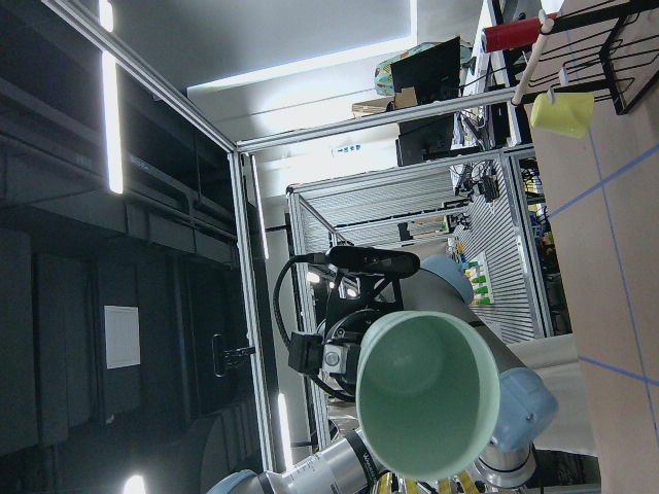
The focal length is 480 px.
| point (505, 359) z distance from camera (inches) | 19.0 |
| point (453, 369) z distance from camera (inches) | 11.6 |
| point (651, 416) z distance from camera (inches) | 37.0 |
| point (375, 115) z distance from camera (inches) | 60.4 |
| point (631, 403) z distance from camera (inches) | 40.6 |
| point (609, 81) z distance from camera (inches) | 33.8 |
